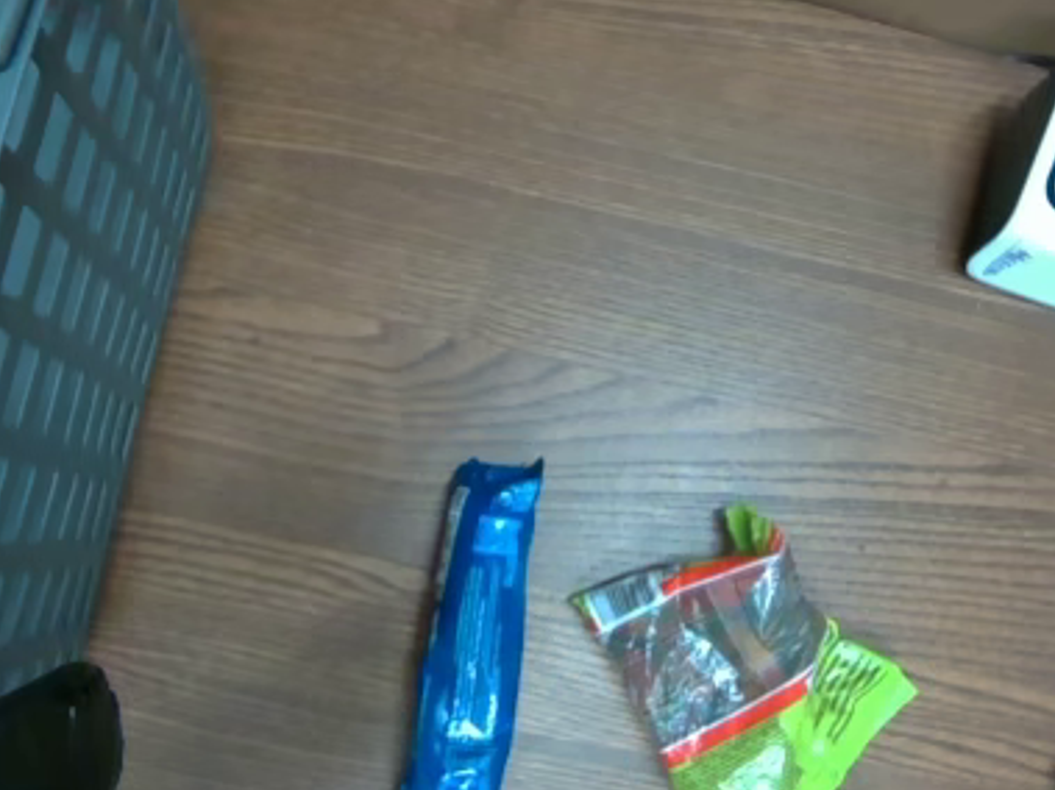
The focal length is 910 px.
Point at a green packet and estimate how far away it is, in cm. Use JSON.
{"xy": [766, 699], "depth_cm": 43.6}
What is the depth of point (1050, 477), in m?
0.52
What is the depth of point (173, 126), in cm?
38.7
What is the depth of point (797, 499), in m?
0.50
